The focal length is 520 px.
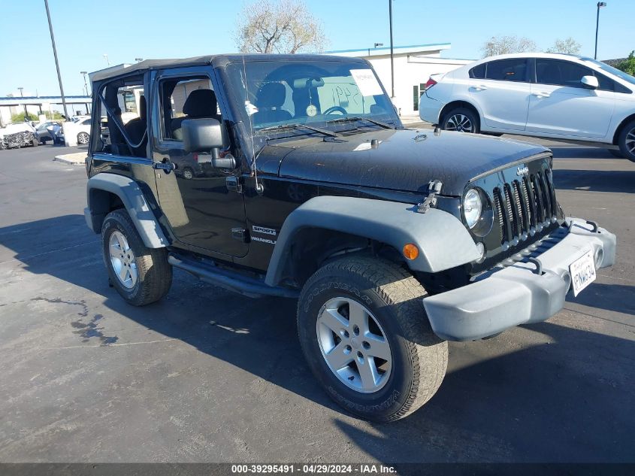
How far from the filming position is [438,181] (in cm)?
265

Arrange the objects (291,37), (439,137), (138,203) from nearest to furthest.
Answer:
(439,137) → (138,203) → (291,37)

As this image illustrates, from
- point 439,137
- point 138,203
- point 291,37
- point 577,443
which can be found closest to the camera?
point 577,443

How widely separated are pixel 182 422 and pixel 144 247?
1.90 meters

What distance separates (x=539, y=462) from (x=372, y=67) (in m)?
3.27

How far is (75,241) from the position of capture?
7438mm

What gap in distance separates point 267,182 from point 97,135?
2695mm

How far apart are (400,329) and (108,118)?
3709 millimetres

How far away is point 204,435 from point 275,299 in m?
1.92

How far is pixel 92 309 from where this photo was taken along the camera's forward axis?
4.89m

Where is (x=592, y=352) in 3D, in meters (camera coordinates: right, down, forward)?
(1.86, 0.77, 3.50)

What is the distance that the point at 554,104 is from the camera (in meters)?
8.32

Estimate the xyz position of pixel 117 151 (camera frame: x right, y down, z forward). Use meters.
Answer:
(-1.88, -0.81, 4.85)

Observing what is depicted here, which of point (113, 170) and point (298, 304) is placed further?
point (113, 170)

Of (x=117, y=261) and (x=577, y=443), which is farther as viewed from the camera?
(x=117, y=261)

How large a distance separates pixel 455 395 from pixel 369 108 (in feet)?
7.52

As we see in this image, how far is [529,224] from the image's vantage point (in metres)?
3.12

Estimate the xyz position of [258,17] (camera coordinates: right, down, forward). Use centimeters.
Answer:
(-485, -1799, 4212)

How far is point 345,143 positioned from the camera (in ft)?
11.0

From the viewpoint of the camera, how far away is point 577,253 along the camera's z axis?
2.93 metres

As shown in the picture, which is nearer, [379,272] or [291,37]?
[379,272]

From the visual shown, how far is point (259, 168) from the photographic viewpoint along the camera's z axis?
3311mm

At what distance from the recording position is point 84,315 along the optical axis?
4.76 meters
